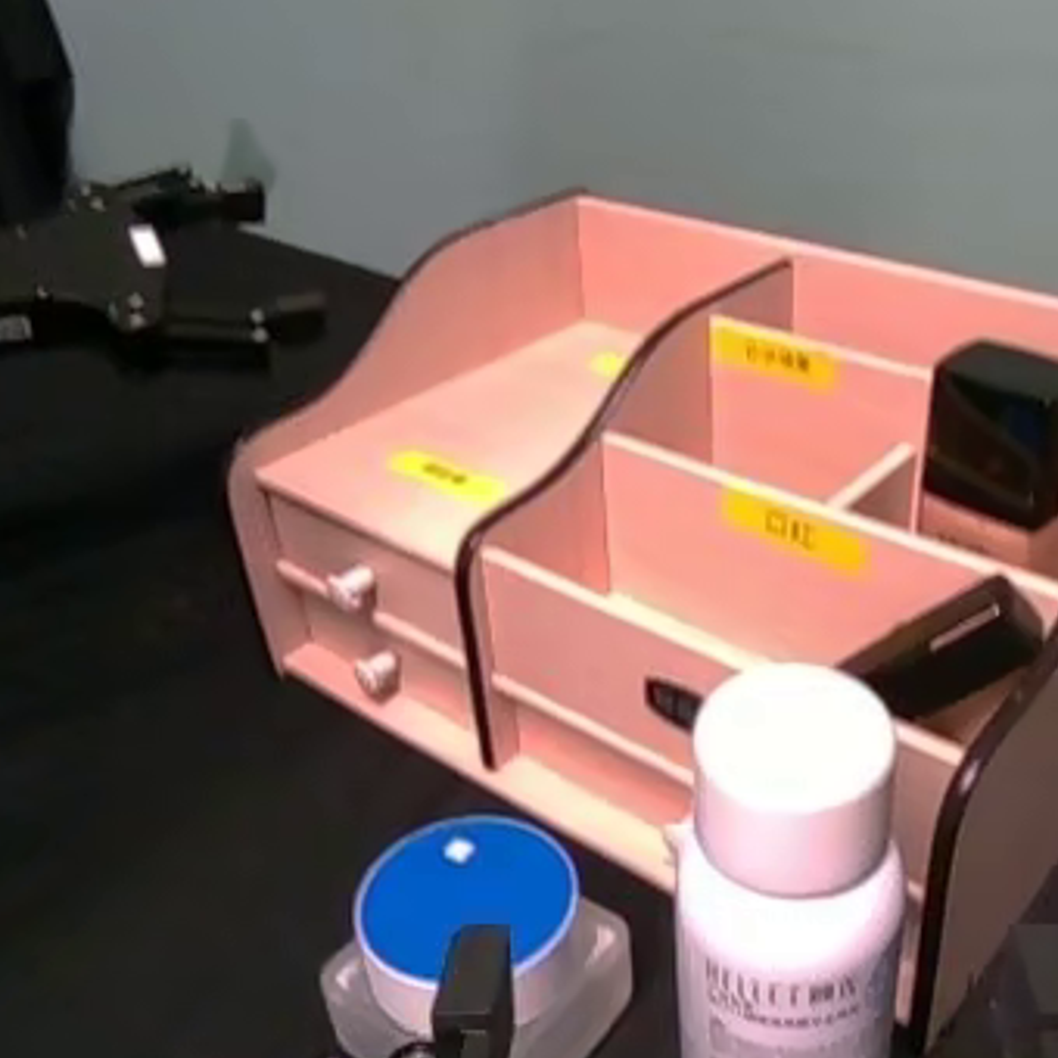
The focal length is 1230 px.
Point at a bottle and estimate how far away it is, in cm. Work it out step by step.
Position in the image: (791, 953)
Edges: (676, 945), (900, 945)
Span in the image = 900 - 676 = 224 px
Real span ≈ 4.1 cm
Distance = focal length · real span / span in the image = 1230 · 4.1 / 224 = 22.5 cm
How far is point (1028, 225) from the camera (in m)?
0.539
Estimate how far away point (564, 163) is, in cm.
69.3
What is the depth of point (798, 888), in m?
0.209
